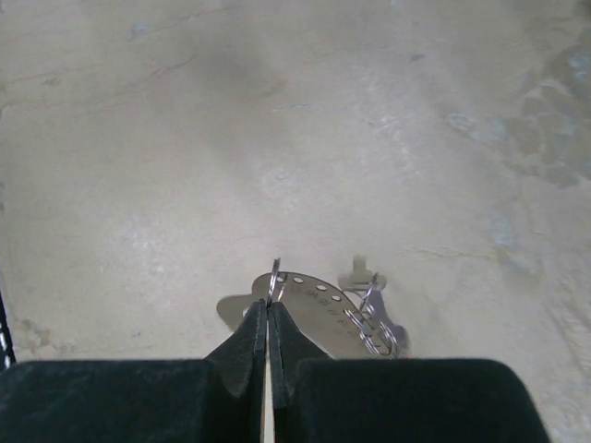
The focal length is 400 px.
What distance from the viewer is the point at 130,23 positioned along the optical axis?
341 mm

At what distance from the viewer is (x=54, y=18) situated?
35.3 cm

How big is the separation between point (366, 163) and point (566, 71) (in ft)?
0.502

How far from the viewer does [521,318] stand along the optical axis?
0.846 ft

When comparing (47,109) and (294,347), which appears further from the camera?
(47,109)

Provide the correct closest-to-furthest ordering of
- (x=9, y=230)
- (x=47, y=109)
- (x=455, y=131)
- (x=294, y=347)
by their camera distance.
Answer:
(x=294, y=347)
(x=455, y=131)
(x=9, y=230)
(x=47, y=109)

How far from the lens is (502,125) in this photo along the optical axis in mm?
286

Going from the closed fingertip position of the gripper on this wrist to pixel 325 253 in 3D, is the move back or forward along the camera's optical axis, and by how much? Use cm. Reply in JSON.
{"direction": "forward", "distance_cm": 13.2}

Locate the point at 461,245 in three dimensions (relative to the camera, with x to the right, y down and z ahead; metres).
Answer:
(0.110, 0.016, 0.271)

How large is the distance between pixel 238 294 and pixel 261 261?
0.028 meters

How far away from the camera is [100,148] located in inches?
12.52

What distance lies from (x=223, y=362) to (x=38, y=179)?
314 mm

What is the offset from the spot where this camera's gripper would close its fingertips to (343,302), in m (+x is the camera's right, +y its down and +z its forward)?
(0.042, 0.025, 0.119)

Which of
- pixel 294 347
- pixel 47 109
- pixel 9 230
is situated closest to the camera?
pixel 294 347

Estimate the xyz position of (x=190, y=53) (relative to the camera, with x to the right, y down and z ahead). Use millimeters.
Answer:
(-87, -139, 328)

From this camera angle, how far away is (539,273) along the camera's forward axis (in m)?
0.263

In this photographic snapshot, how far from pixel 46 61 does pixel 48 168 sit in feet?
0.338

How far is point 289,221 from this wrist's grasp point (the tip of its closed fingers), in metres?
0.143

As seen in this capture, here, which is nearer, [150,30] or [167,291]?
[167,291]

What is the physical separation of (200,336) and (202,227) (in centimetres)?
7.8

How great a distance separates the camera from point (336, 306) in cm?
26.5

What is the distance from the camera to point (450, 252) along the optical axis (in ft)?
0.890

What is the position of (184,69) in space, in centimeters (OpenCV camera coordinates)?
(-9.2, -12.5, 32.5)

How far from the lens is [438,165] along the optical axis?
285mm

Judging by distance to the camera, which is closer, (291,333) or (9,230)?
(291,333)

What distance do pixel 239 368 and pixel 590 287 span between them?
0.868ft

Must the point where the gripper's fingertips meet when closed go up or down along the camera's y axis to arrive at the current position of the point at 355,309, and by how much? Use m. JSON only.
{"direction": "down", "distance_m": 0.030}
